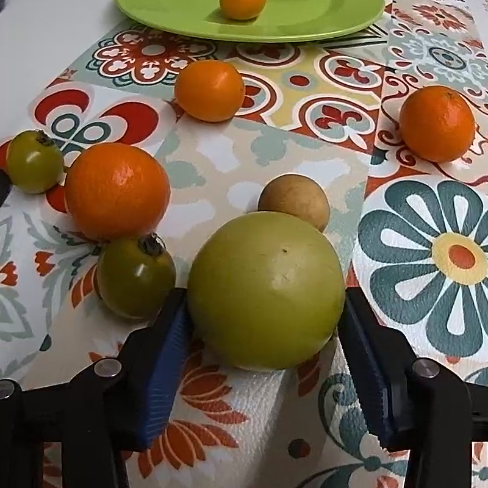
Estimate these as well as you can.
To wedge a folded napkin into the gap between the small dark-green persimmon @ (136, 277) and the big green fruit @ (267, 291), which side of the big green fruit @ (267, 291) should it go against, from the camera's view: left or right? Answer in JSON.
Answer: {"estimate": "left"}
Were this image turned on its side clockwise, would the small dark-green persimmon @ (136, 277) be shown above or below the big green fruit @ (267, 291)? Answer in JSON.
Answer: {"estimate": "above"}
